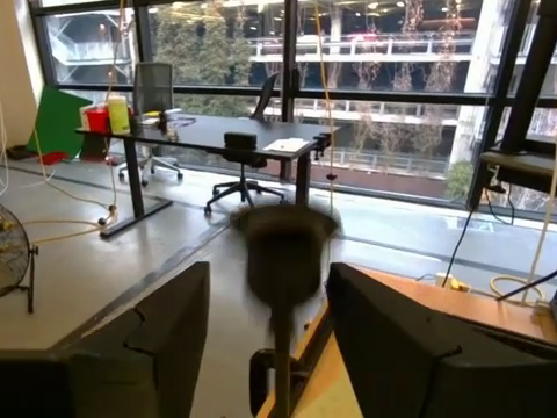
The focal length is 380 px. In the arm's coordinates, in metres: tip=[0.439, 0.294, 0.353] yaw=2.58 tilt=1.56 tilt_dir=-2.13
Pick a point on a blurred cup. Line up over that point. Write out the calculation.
Blurred cup: pixel (288, 245)
Going straight down, the gripper lands at: (268, 278)
Error right in the image ≈ 0.005 m
Error up in the image ≈ -0.004 m
Image right, in the arm's axes = (cos(yaw), sin(yaw)) = (cos(2.58), sin(2.58)) = (-0.846, 0.533)
Image up, in the arm's axes = (-sin(yaw), cos(yaw)) = (-0.533, -0.846)
Move = error right * image right + error up * image up = 0.005 * (-0.846, 0.533) + (-0.004) * (-0.533, -0.846) = (-0.002, 0.006) m
New position = tip + move = (0.439, 0.294) + (-0.002, 0.006) = (0.437, 0.300) m
Distance to move = sqrt((-0.002)^2 + 0.006^2) = 0.006 m
Already lined up (within 0.02 m)? 0.006 < 0.02, so yes
